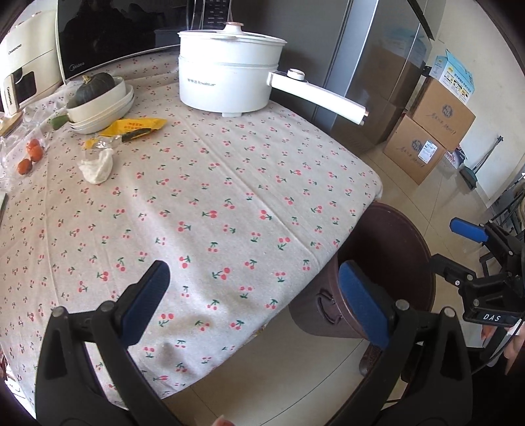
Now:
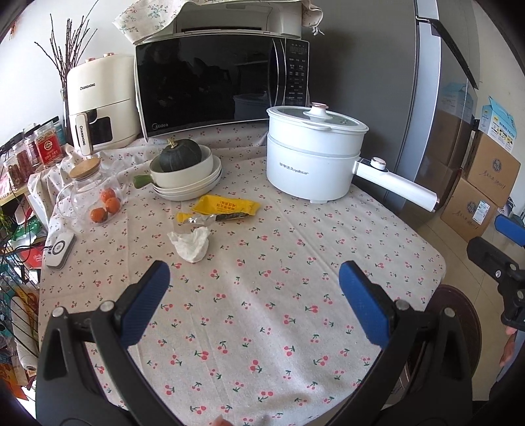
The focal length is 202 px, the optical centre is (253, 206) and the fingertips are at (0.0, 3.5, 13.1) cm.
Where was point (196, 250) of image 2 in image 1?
[98, 169]
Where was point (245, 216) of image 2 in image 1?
[149, 131]
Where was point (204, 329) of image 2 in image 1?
[104, 248]
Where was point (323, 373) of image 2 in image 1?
[225, 289]
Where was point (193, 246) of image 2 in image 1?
[96, 167]
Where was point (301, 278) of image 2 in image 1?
[200, 183]
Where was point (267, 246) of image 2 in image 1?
[169, 157]
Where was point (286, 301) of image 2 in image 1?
[182, 207]
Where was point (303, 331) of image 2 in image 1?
[199, 239]
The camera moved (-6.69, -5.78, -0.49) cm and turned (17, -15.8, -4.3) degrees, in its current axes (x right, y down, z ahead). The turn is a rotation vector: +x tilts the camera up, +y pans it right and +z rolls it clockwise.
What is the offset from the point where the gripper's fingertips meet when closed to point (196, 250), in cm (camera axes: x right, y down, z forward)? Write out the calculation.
Match in image 1: (98, 169)
Lens distortion: too large to triangulate
Depth ≈ 29.4 cm
Right of the camera ≈ -8.7 cm
Down from the camera ≈ 6.7 cm
From the fingertips = (right, down, depth) − fingertips = (-8.7, 6.7, 29.4) − (0.0, 3.5, 13.1) = (-8.7, 3.2, 16.3) cm
Would the fingertips close on that exact spot? no
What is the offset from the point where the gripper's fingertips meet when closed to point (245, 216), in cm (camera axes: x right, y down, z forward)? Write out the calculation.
Match in image 1: (149, 131)
Lens distortion: too large to triangulate
Depth ≈ 36.4 cm
Right of the camera = (x − centre x) × depth ÷ focal length = (245 − 253) × 36.4 ÷ 202 = -1.4 cm
Down from the camera = (y − centre y) × depth ÷ focal length = (216 − 206) × 36.4 ÷ 202 = 1.8 cm
From the fingertips = (right, down, depth) − fingertips = (-1.4, 1.8, 36.4) − (0.0, 3.5, 13.1) = (-1.4, -1.7, 23.3) cm
Would the fingertips close on that exact spot? no
